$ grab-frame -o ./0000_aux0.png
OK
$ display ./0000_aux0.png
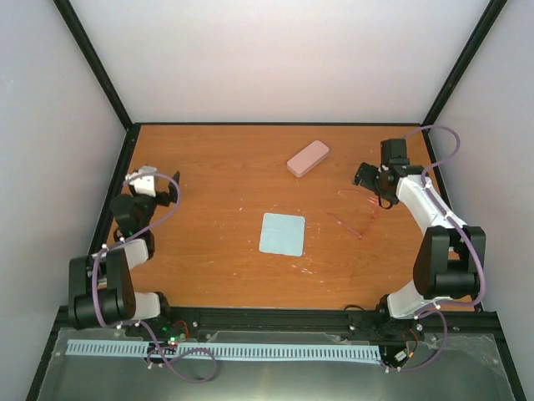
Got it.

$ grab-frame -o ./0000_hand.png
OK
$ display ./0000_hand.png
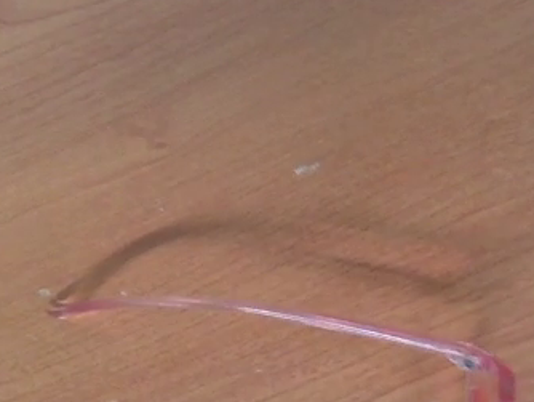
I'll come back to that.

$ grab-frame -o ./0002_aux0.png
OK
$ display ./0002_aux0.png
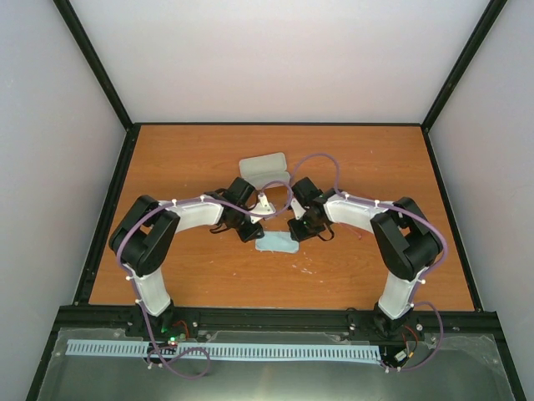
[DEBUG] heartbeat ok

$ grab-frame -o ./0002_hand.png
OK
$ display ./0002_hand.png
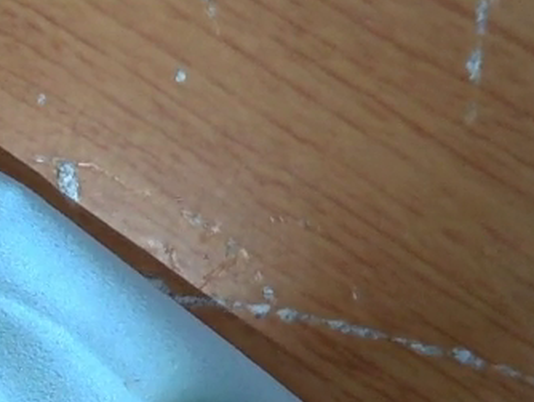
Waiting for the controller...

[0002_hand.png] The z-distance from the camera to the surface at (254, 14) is 86 mm.
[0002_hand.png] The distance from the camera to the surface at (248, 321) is 93 mm.
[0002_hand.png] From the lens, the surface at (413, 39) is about 82 mm away.
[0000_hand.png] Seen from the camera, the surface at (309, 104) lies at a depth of 214 mm.
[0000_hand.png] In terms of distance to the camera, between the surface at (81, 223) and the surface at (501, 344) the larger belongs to the surface at (81, 223).
